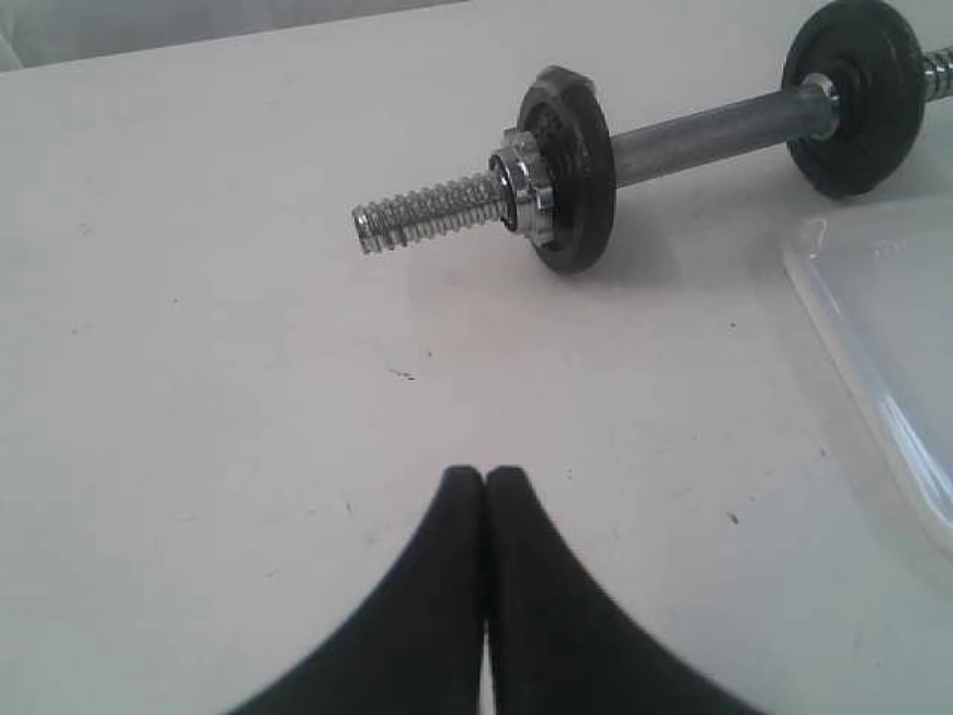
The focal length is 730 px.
A vertical line starts at the photo's centre and slides sideways. To cross the tray at <894, 343> before reaching a side edge, which way should it slide, left or right?
Answer: right
Which border of the frame, right or left, lies nearest the bar at <700, 134>?
Answer: right
If the hand sits mid-frame, which side of it, left or right, has more room to spare because of the bar at <700, 134>?
Answer: left
